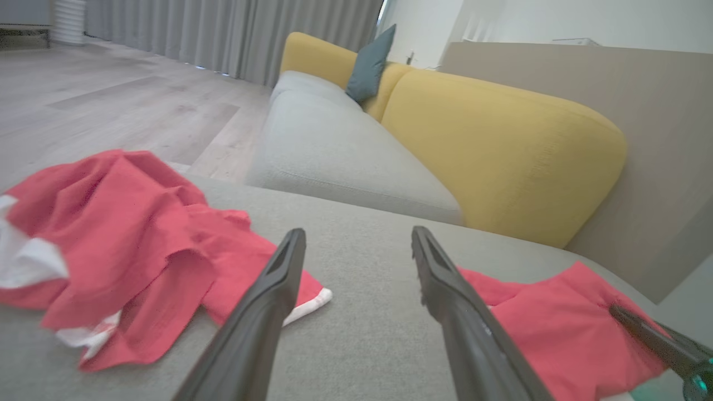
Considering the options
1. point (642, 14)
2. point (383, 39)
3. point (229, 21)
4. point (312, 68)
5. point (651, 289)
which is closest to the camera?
point (651, 289)

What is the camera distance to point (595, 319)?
10.56 inches

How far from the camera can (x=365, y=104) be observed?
189.0 centimetres

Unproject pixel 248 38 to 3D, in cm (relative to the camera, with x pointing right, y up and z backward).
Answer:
(-124.3, 199.9, -306.2)

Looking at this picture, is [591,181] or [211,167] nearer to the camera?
[591,181]

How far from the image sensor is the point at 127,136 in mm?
1166

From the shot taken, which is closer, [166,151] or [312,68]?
[166,151]

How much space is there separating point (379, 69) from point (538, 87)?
0.988 meters

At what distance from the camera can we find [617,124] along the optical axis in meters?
0.746

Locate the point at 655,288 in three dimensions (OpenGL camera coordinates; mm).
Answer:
(764, -195, -654)

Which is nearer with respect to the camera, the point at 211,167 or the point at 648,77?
the point at 648,77

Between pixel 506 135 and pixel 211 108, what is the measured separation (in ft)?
6.178

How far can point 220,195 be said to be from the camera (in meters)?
0.357

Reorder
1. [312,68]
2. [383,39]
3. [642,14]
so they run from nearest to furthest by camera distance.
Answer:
[642,14], [383,39], [312,68]

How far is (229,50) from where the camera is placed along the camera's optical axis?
3.060 metres

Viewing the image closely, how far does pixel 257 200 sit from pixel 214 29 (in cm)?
355.9

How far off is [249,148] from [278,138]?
0.884 meters

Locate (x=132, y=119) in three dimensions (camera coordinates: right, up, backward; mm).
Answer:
(-1128, 470, -1326)

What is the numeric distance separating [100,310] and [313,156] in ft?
1.716

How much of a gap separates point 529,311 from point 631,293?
1.587 ft

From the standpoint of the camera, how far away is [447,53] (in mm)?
1684

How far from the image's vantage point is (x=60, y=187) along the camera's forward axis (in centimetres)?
18.6

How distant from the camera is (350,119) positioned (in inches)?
44.08
